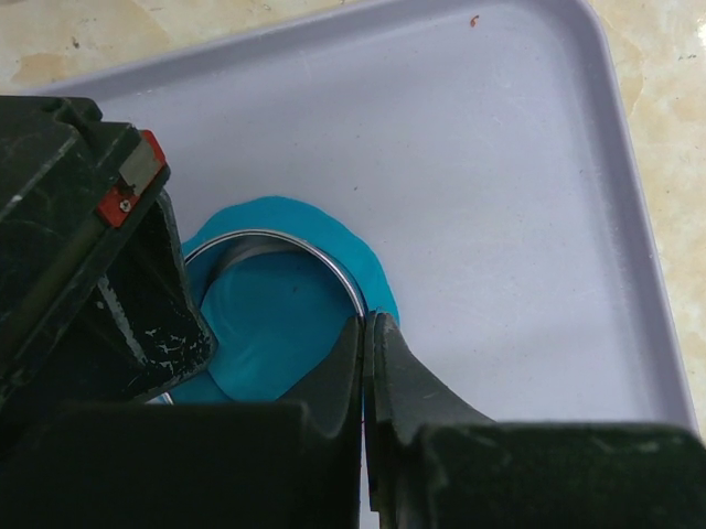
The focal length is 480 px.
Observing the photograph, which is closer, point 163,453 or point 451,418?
point 163,453

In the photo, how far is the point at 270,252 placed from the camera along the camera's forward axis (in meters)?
0.175

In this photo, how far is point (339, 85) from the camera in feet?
0.590

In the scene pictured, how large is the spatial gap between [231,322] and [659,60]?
189 mm

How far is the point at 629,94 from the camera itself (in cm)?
17.5

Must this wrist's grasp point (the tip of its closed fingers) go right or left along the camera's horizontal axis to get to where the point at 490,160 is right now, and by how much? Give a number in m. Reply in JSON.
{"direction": "right", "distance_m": 0.045}

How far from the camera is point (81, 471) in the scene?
0.031 metres

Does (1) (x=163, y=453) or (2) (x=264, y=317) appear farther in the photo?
(2) (x=264, y=317)

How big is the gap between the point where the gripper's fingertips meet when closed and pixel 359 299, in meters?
0.023

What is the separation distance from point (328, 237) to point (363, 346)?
0.207 feet

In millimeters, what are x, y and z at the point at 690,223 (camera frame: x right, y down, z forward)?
(128, -16, 175)

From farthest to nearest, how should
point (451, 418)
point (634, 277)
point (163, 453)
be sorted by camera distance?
point (634, 277) → point (451, 418) → point (163, 453)

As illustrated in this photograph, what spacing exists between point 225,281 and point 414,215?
74 millimetres

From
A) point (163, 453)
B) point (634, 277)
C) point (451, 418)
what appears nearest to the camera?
point (163, 453)

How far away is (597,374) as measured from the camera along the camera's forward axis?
0.175 meters

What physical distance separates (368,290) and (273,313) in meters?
0.036

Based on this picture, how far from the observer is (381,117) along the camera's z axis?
0.179 meters

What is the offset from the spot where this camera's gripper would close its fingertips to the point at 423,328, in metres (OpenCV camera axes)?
(0.020, 0.005, 0.030)

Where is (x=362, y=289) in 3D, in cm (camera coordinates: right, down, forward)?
(0.4, 0.9, 17.2)

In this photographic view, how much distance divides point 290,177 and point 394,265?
0.168 feet

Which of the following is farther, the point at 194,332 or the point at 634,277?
the point at 634,277

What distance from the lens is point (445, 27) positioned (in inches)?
6.97

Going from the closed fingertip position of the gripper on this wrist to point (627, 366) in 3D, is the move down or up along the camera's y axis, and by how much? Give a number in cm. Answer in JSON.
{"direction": "down", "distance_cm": 1.9}

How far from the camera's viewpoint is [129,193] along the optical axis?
8.6 centimetres

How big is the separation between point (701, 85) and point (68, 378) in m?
0.227

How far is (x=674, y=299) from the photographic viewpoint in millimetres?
175

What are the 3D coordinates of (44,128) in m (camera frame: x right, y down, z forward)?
(-0.048, -0.021, 0.076)
